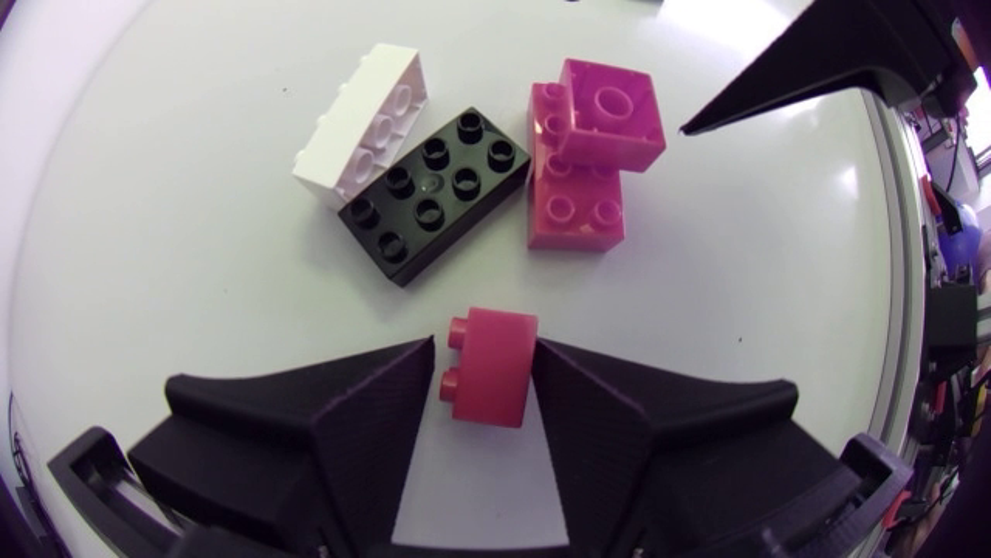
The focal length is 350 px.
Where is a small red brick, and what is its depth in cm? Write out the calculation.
Location: (496, 372)
Endpoints: (457, 362), (529, 373)
Apparent size = sqrt((529 - 457)**2 + (373 - 362)**2) = 73 px
Real size ~ 1.9 cm
Distance = focal length * real size / apparent size = 350 * 1.9 / 73 = 9.1 cm
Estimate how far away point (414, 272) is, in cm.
12.0
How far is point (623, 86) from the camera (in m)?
0.101
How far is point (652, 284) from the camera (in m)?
0.126
